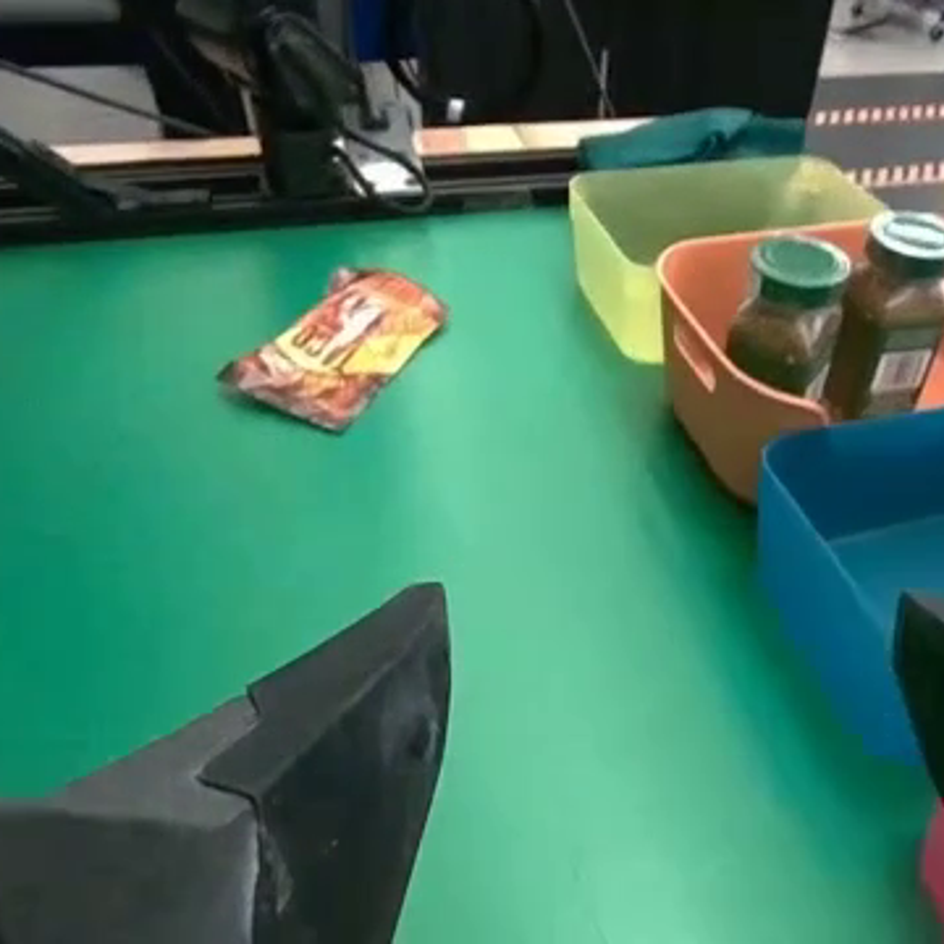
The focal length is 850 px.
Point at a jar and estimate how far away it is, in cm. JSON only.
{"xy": [785, 323], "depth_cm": 37.5}
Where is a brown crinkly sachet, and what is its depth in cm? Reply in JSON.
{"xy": [318, 371], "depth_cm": 45.3}
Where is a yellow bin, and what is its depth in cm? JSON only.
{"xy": [638, 211], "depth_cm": 55.8}
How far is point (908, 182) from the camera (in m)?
2.946
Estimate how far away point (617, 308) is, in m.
0.496
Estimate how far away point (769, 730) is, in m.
0.323
